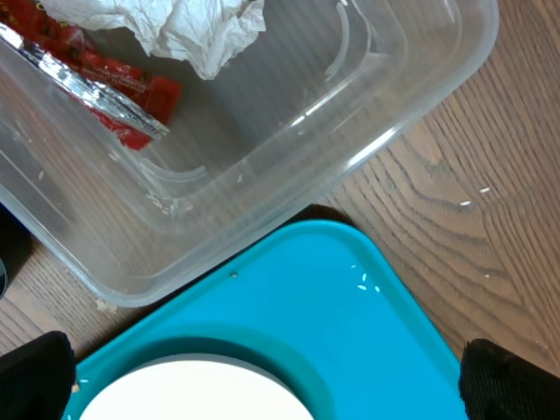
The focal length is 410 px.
Measured from the camera, the farther of pixel x=254, y=340 and pixel x=114, y=110 is pixel x=254, y=340.
The photo places pixel x=161, y=343 at a depth of 28.9 centimetres.
Looking through the camera, pixel x=73, y=334 is about 28.7 centimetres away.
Measured from the camera, pixel x=164, y=69 is 23.2 centimetres away.
A straight line from pixel x=164, y=69 to pixel x=161, y=343 would be 18.7 centimetres long.
The camera is separated from pixel x=54, y=216 by 25.9 centimetres.
The estimated depth of pixel x=144, y=280 from the camera is 27.6 centimetres.
Pixel x=254, y=340 and pixel x=73, y=334 are 13.1 centimetres apart.
